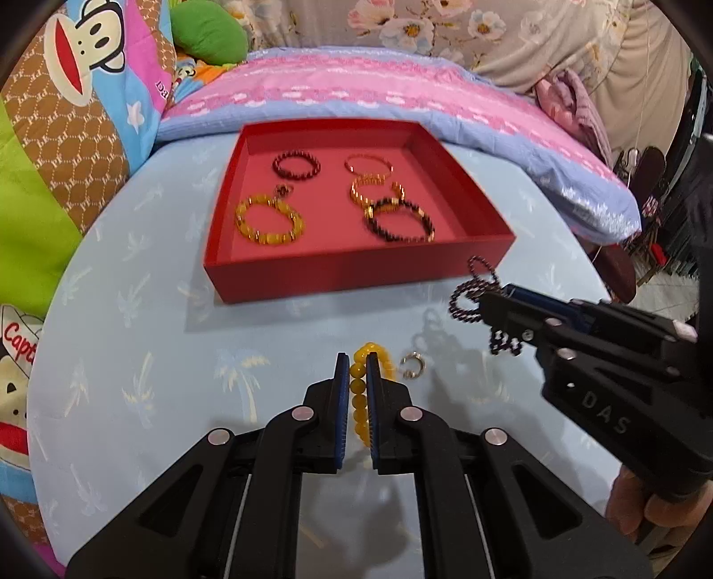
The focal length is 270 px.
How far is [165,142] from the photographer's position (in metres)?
0.353

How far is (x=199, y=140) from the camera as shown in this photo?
0.356 meters

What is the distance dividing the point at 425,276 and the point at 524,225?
18.7 centimetres

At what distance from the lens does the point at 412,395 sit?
6.79 inches

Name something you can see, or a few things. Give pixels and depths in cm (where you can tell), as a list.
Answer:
- strand [472, 294]
- tray [356, 272]: 19.4 cm
- yellow bead bracelet [357, 392]
- gold hoop earring [412, 362]

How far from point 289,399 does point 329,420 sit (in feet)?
0.318

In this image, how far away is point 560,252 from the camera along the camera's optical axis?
0.906ft

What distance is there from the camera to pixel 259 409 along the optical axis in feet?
0.514

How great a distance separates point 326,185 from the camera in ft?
0.953

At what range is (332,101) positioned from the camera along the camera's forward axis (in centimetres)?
39.1

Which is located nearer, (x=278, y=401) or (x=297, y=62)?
(x=278, y=401)

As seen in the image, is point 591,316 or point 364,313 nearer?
point 591,316

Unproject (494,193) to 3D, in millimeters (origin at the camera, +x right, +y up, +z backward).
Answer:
(188, 131, -325)

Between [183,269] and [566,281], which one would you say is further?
[566,281]

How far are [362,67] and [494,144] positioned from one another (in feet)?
1.735

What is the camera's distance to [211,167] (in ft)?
1.007

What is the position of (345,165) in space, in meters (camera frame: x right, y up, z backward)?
(-0.014, 0.153, -0.316)

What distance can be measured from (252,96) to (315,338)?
47.0cm
